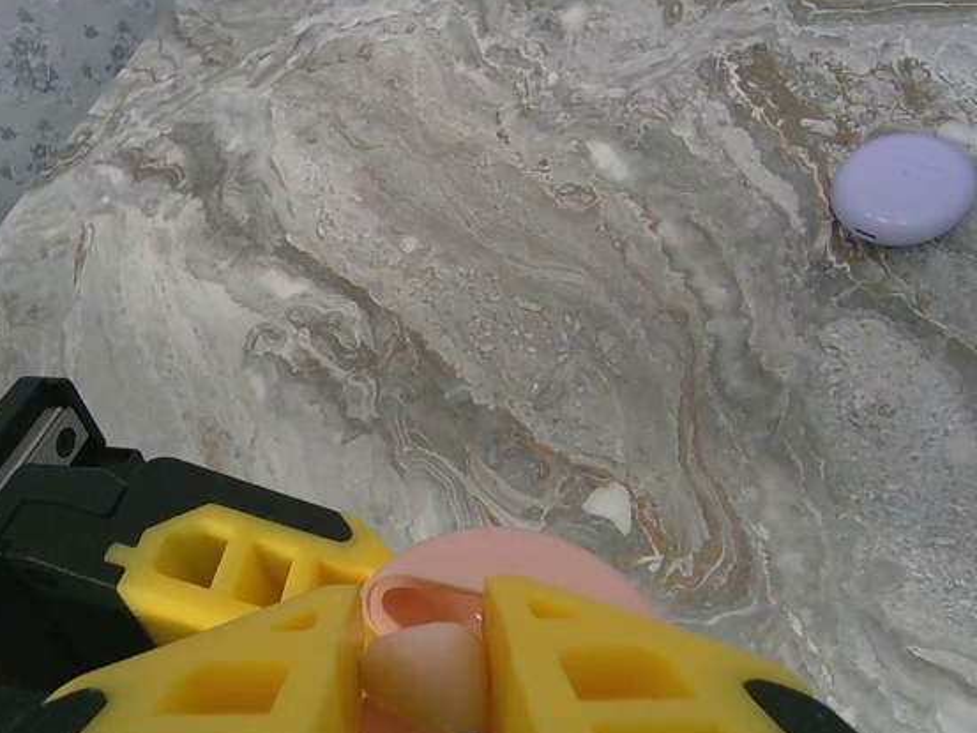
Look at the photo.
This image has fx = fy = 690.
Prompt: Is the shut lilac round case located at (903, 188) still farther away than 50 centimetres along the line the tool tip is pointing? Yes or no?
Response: No

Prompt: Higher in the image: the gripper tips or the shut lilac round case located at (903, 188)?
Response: The shut lilac round case located at (903, 188) is higher in the image.

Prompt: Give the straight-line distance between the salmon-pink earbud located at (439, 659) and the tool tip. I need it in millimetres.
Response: 8 millimetres in a straight line.

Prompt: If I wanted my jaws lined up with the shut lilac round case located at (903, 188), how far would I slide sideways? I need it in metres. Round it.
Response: Best guess: 0.20 metres to the right.

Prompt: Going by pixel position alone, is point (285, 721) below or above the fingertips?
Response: In the camera image, point (285, 721) is below the fingertips.

